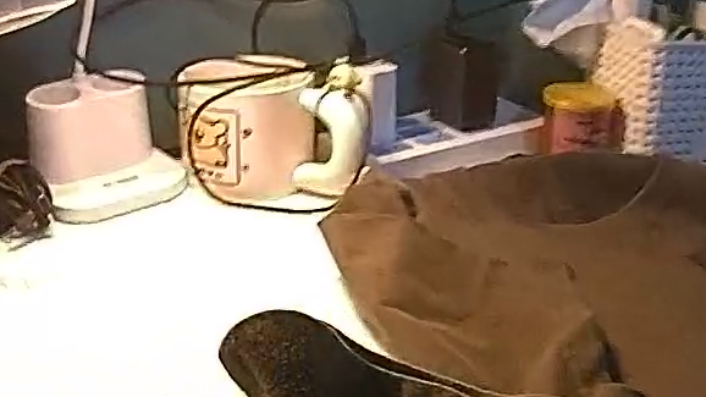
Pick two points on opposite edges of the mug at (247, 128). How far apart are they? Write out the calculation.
Real size ~ 12.8 cm
Endpoints: (181, 133), (368, 121)
Size in the image = sqrt((368 - 181)**2 + (133 - 121)**2) = 187 px
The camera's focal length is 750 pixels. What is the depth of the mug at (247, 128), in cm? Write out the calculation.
Distance from the camera = focal length * real size / size in the image = 750 * 12.8 / 187 = 51.3 cm
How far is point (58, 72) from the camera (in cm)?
52.0
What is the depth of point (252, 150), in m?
0.50
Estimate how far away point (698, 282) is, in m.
0.41
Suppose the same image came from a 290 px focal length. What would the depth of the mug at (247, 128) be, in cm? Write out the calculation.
Distance from the camera = focal length * real size / size in the image = 290 * 12.8 / 187 = 19.9 cm
